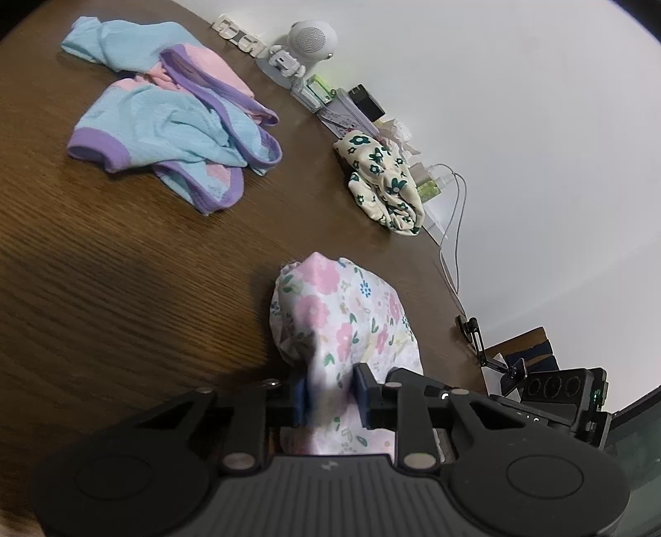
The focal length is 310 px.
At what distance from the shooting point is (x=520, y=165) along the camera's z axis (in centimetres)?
62.0

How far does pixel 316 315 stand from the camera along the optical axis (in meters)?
0.135

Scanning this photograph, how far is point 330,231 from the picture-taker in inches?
11.64

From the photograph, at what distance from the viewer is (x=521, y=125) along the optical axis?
1.744ft

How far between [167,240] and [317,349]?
9.6 centimetres

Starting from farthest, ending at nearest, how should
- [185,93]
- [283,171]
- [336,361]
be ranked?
[283,171] > [185,93] > [336,361]

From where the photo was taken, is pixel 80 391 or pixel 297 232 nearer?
pixel 80 391

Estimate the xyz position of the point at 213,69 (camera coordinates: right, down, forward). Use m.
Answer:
(-0.094, -0.185, 0.184)

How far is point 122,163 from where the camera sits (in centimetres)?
11.4

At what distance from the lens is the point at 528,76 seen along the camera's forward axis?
427 mm

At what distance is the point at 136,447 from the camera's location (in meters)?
0.056

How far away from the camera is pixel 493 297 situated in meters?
1.072

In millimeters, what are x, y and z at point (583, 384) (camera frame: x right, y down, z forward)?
(213, 72, 187)

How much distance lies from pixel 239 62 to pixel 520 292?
119.1 centimetres

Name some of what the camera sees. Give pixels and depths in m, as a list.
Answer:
- floral garment (347, 326): 0.144 m
- brown wooden table (124, 298): 0.113 m

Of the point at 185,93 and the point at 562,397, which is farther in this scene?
the point at 562,397

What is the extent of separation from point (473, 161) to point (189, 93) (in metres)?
0.656

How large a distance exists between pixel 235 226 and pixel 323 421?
0.437ft
